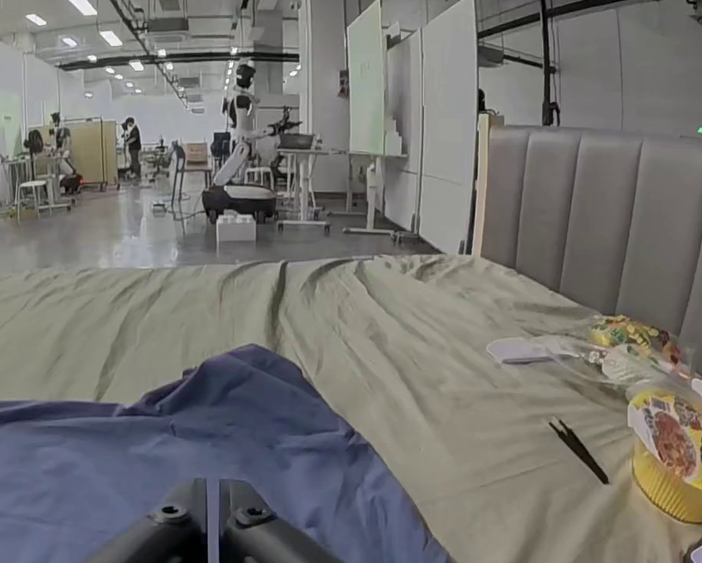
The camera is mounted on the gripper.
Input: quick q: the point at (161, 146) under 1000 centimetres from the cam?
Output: Yep.
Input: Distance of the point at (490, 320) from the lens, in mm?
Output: 746 millimetres.
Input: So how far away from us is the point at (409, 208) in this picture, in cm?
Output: 382.8 centimetres.
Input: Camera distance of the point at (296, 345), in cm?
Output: 60.6 centimetres.
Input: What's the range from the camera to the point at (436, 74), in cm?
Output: 306.6 centimetres.
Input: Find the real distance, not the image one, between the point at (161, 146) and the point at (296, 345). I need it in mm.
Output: 6778 millimetres.
